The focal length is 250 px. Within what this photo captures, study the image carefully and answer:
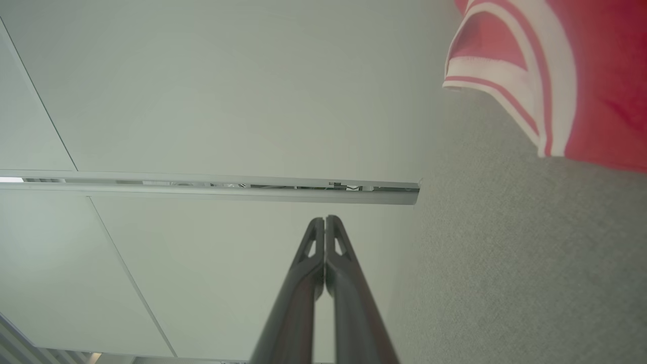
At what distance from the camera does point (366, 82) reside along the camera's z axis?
56.5 cm

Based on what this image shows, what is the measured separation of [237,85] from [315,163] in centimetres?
26.7

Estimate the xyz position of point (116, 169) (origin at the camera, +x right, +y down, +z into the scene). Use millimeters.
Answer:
(-581, -34, 690)

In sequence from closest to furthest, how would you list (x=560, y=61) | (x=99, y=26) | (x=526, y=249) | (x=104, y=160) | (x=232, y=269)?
(x=560, y=61)
(x=526, y=249)
(x=99, y=26)
(x=104, y=160)
(x=232, y=269)

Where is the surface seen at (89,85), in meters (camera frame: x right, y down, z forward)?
(-0.558, -0.230, 0.576)

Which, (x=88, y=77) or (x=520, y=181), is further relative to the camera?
(x=88, y=77)

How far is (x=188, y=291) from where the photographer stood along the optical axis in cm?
87.4

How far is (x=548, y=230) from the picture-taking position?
0.146 m

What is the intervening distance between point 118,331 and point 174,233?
25.71 inches

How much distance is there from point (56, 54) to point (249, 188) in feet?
1.756

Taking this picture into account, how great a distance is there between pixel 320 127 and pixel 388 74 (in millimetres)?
197

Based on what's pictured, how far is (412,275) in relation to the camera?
39.2cm

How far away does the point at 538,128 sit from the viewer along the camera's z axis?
0.124 metres

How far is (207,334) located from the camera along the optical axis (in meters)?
0.995

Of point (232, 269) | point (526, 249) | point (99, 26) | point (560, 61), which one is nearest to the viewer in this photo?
point (560, 61)

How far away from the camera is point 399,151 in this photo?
25.73 inches

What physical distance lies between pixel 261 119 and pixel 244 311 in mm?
725

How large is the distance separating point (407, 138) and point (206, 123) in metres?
0.504

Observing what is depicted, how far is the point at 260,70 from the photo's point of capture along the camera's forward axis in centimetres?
55.6

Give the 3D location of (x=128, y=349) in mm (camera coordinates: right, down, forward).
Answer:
(-849, 736, 1053)

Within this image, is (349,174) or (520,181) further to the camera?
(349,174)

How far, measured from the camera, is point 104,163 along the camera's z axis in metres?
0.682

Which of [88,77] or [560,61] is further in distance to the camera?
[88,77]
